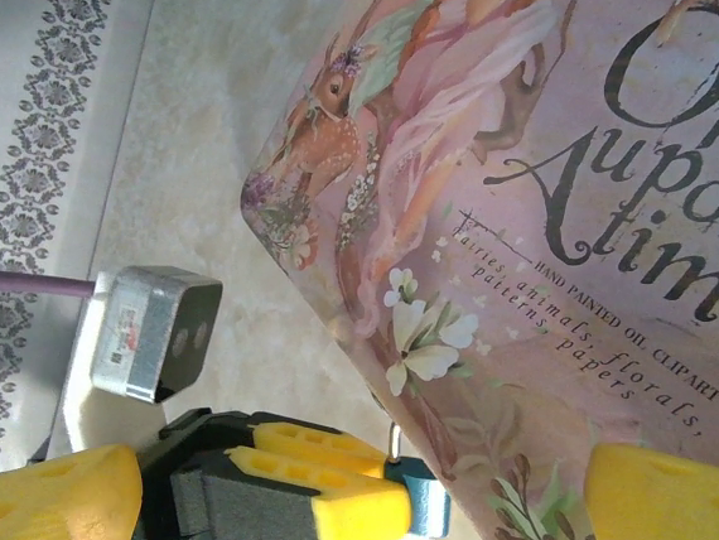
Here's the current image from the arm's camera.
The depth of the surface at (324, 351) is 290 mm.
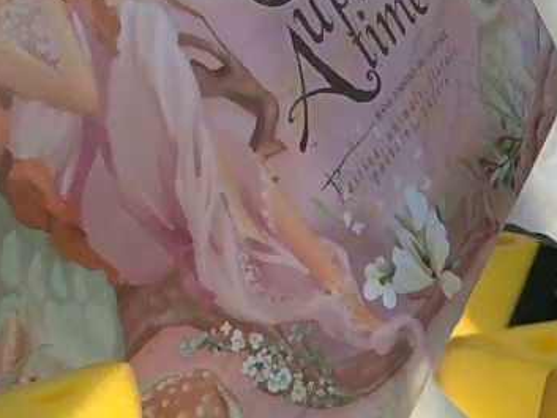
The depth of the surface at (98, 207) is 110 mm.
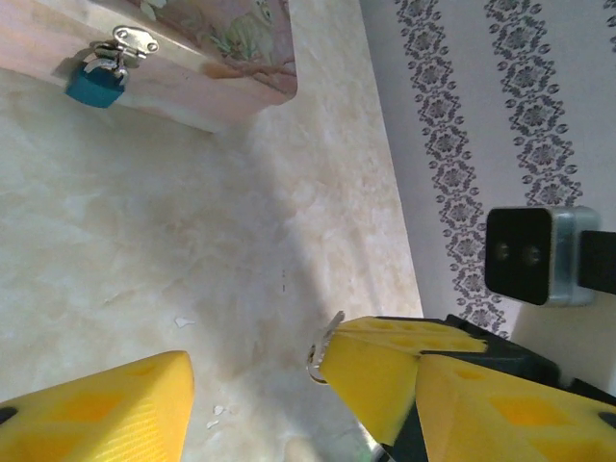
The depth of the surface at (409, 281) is 595 mm.
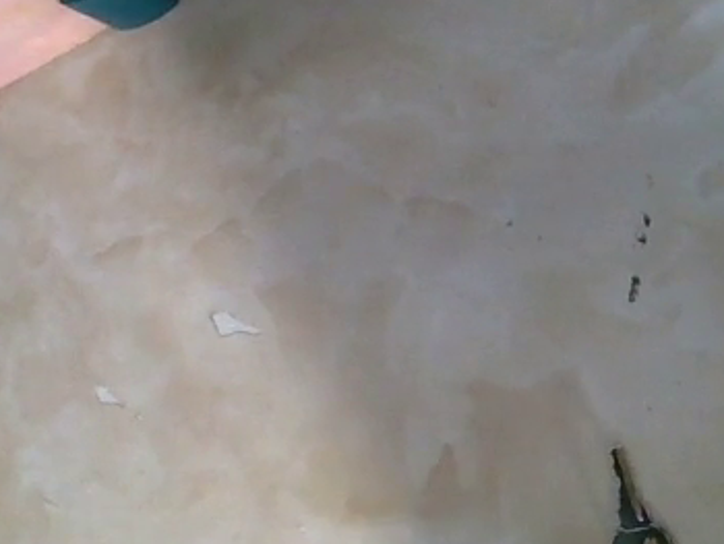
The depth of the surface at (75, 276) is 266 mm.
